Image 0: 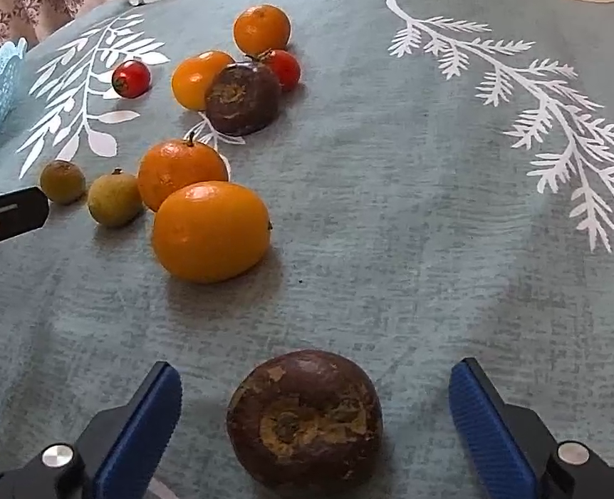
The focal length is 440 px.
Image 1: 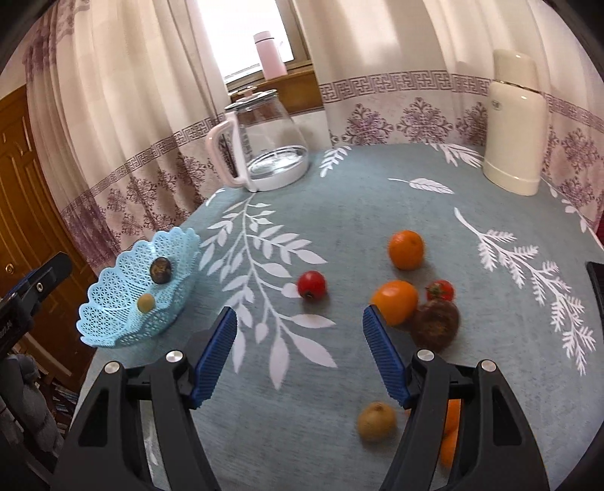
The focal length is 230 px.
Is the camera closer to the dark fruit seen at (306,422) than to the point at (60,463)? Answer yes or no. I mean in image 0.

no

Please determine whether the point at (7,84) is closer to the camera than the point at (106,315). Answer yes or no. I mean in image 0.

no

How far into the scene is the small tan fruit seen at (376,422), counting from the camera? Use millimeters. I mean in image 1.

111 mm

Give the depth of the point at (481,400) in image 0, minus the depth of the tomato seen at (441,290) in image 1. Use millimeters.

-76 mm

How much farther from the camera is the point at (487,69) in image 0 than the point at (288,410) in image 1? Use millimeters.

83 mm

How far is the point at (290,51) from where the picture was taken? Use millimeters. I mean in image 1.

548 mm

